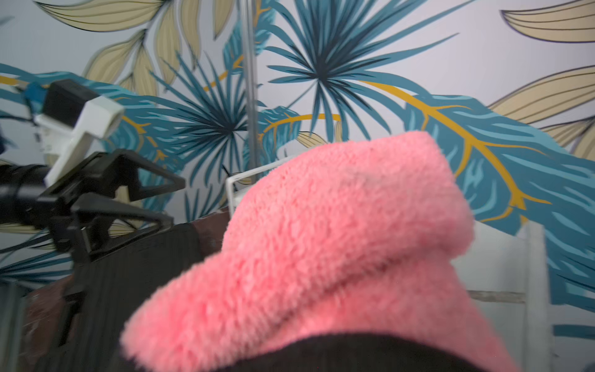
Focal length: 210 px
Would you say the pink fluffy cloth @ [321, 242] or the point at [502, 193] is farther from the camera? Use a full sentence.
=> Of the pink fluffy cloth @ [321, 242] and the point at [502, 193], the more remote from the camera is the point at [502, 193].
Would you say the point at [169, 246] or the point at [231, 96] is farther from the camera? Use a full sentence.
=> Of the point at [169, 246] and the point at [231, 96], the more remote from the camera is the point at [231, 96].
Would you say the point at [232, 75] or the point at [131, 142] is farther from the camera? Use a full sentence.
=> Of the point at [232, 75] and the point at [131, 142], the more remote from the camera is the point at [232, 75].
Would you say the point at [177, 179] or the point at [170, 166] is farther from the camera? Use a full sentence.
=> Of the point at [177, 179] and the point at [170, 166], the more remote from the camera is the point at [170, 166].
